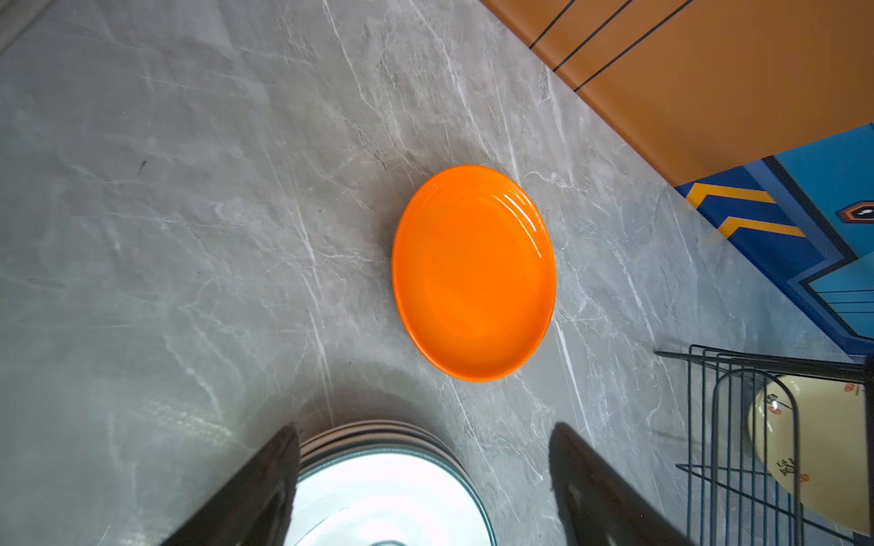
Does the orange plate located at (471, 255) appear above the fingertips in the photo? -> yes
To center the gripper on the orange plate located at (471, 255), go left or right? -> right
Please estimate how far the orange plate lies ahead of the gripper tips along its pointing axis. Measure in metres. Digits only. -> 0.164
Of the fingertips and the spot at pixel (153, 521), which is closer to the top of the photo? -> the fingertips
